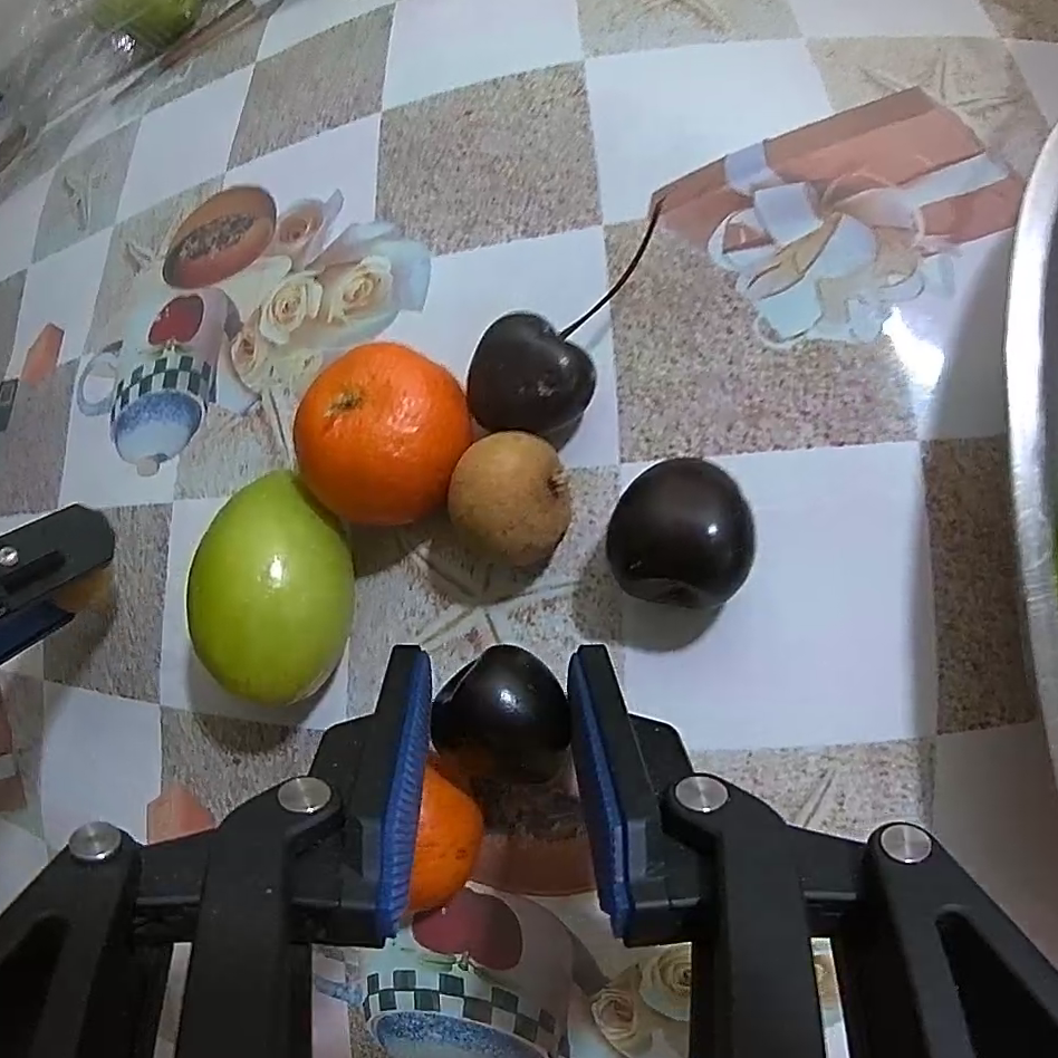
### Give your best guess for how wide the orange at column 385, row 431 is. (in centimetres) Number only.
4

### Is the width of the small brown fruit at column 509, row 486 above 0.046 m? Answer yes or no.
no

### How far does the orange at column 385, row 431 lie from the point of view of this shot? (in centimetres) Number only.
14

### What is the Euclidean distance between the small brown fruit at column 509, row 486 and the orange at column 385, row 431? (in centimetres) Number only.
3

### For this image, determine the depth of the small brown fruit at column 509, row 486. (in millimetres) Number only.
132

